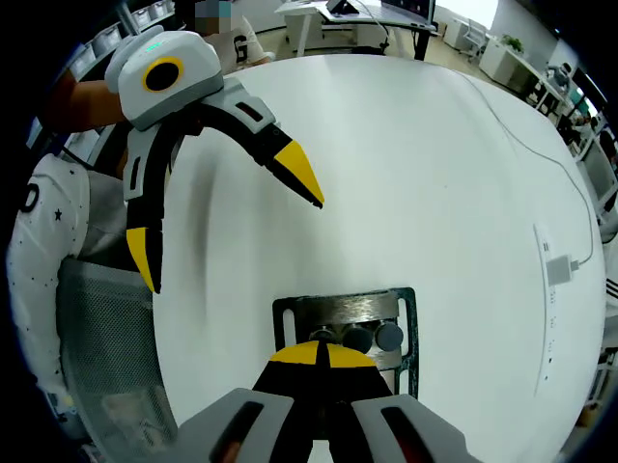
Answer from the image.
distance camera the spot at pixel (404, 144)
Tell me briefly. Maybe 0.231 metres.
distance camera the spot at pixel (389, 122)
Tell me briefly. Maybe 0.243 metres.
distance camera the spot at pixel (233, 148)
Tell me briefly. Maybe 0.251 metres.
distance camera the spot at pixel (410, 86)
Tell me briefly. Maybe 0.268 metres.
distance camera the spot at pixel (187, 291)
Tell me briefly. Maybe 0.203 metres.
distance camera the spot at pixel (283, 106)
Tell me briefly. Maybe 0.267 metres.
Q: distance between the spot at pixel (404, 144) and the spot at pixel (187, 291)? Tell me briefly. Approximately 0.329 metres.
